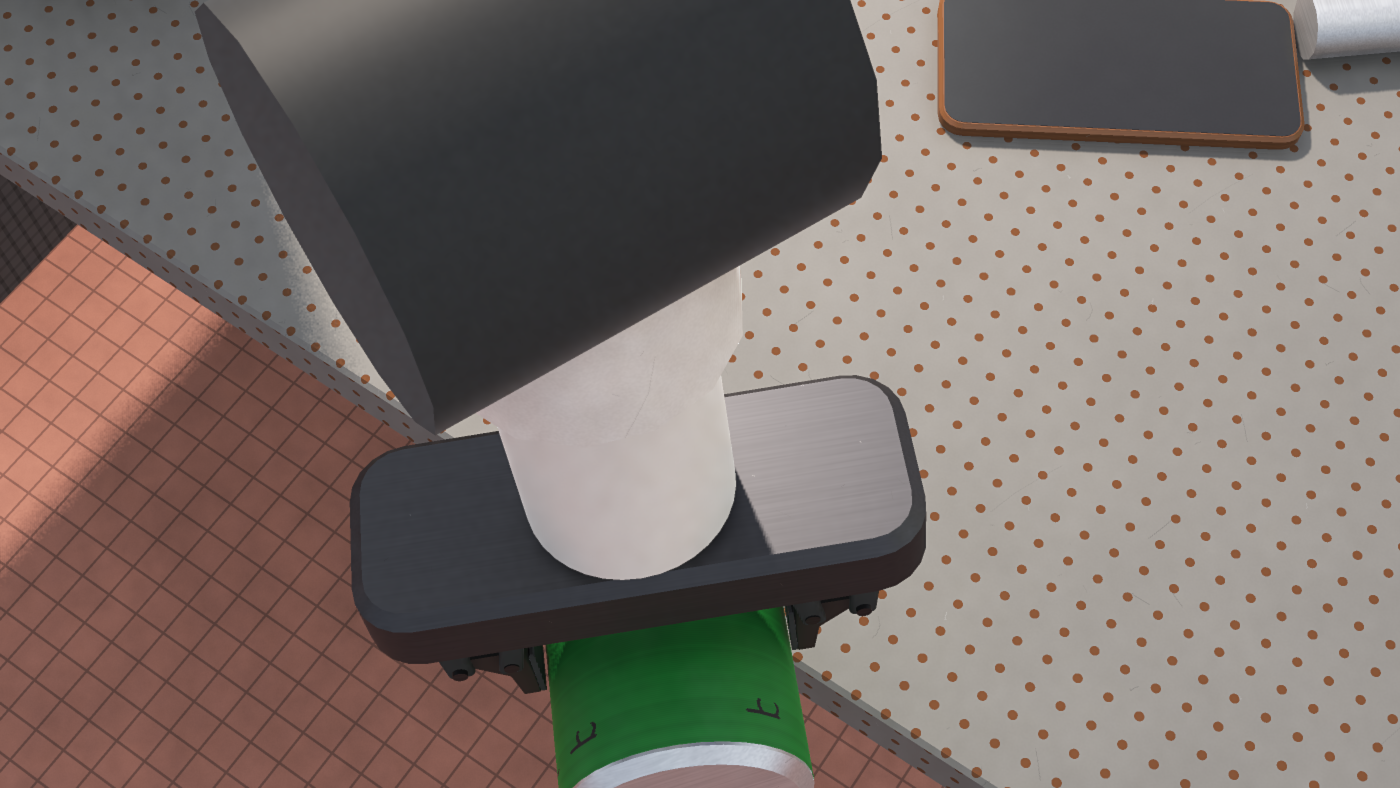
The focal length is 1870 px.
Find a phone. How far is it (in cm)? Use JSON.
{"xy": [1121, 71], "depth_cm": 75.8}
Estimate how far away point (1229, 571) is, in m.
0.670
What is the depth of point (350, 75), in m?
0.327
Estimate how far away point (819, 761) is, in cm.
135.3
